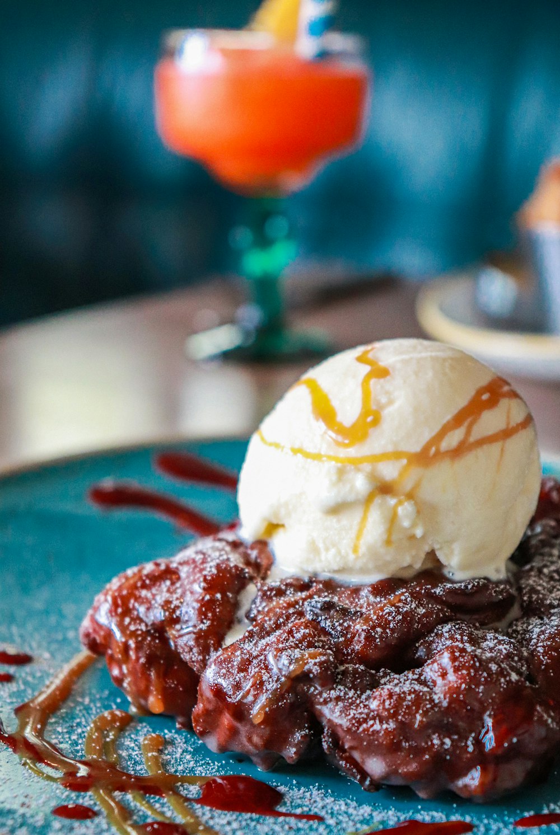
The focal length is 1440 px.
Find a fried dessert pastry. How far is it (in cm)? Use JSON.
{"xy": [172, 620], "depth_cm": 34.8}
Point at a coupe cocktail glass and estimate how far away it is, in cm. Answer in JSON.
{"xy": [261, 154], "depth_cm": 61.1}
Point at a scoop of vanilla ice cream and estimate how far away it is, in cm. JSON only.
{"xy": [393, 467], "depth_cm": 34.9}
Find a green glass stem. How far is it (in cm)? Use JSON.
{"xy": [262, 297], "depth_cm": 64.3}
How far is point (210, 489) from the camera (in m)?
0.460
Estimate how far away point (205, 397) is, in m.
0.574
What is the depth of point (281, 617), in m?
0.339
